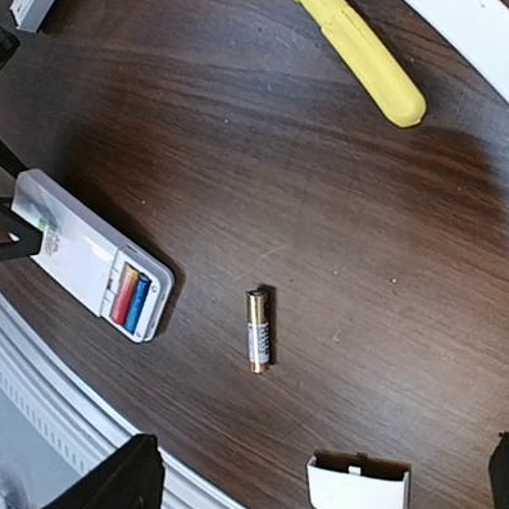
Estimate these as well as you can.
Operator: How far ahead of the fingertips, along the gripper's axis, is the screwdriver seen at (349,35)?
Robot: approx. 12.1 cm
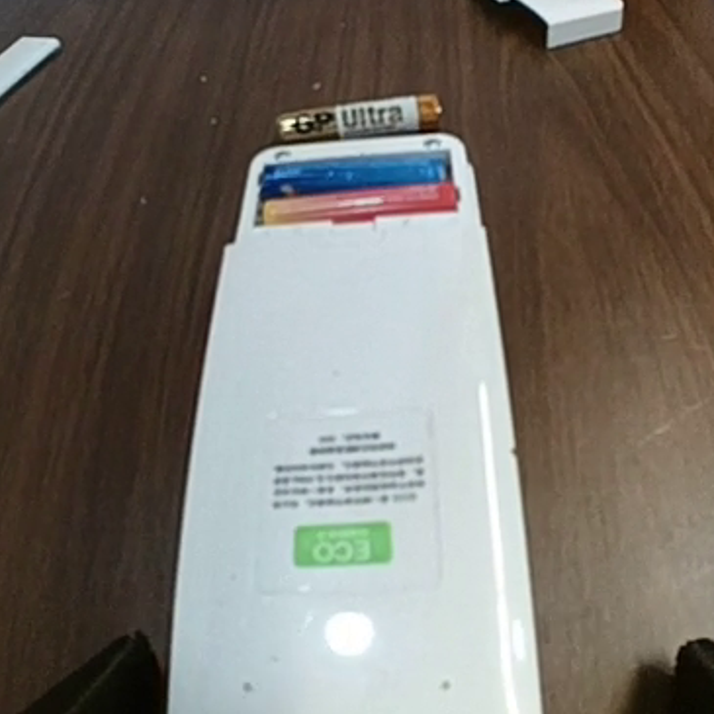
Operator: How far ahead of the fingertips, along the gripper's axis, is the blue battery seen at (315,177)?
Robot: approx. 8.5 cm
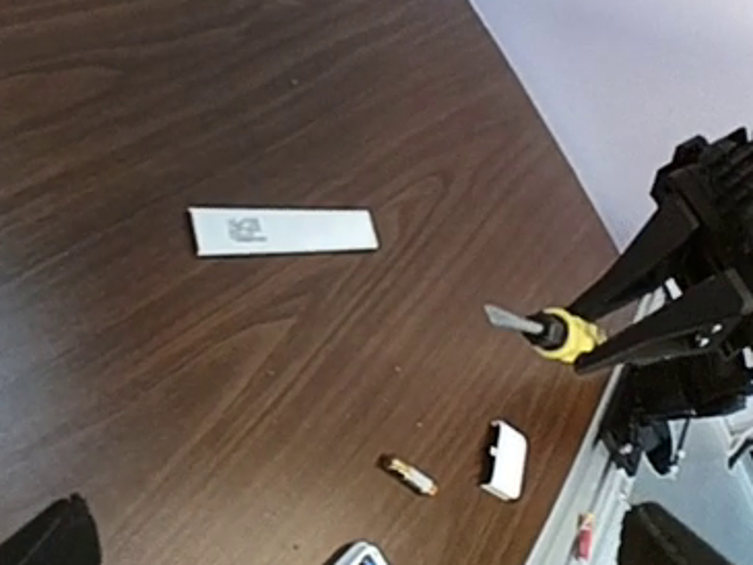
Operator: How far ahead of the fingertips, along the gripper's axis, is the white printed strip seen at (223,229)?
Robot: approx. 29.9 cm
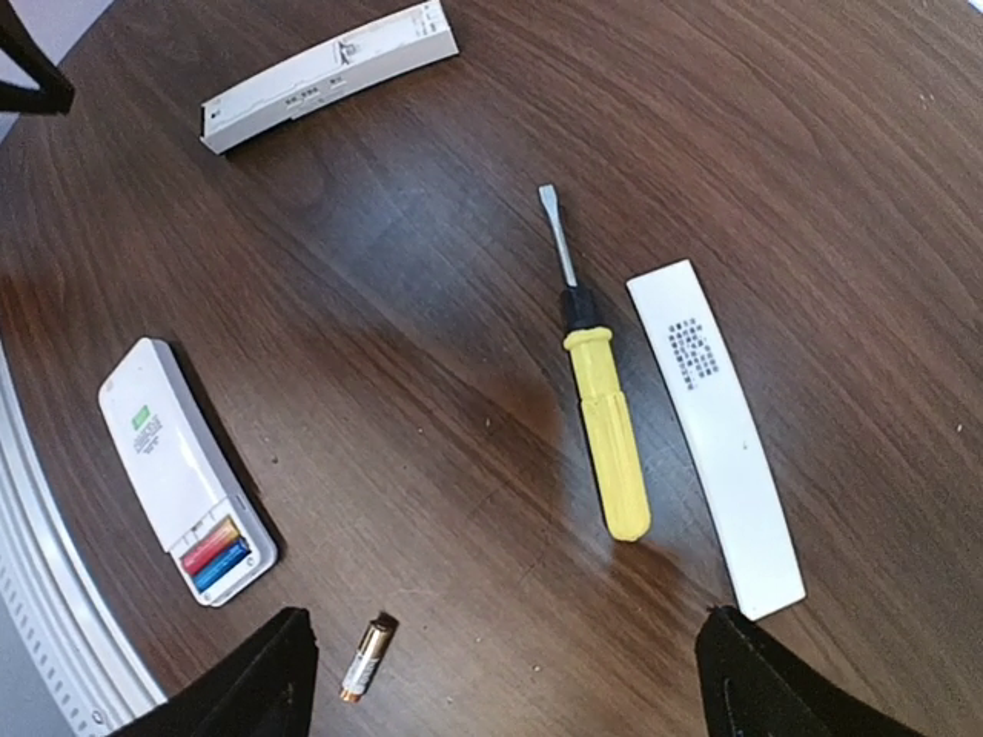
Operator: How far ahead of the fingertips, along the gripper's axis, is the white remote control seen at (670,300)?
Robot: approx. 13.5 cm
